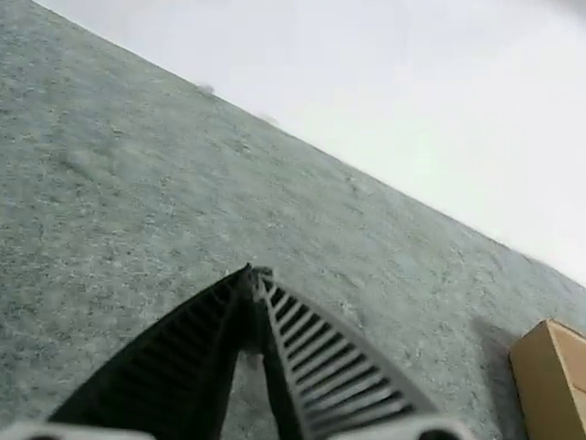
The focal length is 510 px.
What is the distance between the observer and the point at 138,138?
0.347 meters

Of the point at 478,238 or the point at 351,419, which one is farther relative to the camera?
the point at 478,238

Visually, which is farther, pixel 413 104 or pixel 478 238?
pixel 478 238

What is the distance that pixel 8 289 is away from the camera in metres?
0.221

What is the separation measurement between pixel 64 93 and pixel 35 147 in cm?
6.6

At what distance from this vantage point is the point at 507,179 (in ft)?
1.622

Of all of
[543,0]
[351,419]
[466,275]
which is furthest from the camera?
[466,275]

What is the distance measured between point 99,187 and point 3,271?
8.2 centimetres

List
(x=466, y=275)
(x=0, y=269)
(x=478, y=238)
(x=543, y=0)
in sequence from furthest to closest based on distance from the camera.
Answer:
1. (x=478, y=238)
2. (x=466, y=275)
3. (x=543, y=0)
4. (x=0, y=269)

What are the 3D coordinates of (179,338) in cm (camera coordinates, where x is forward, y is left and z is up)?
(10.2, 2.3, -2.4)

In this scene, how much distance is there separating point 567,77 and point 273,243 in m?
0.289

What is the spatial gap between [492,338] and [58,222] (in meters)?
0.317

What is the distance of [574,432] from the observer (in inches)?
12.03

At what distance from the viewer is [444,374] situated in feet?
1.106

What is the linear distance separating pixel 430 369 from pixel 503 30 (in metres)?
0.270

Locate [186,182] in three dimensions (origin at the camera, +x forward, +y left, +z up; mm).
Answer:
(340, 72, 26)

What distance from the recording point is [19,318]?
0.215m

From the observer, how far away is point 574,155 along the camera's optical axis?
47.8 cm

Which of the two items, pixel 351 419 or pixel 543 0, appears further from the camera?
pixel 543 0

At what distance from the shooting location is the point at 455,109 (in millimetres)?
454

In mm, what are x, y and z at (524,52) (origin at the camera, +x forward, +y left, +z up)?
(423, -187, 135)

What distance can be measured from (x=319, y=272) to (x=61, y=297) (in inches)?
6.60

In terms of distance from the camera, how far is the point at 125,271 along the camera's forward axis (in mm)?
261
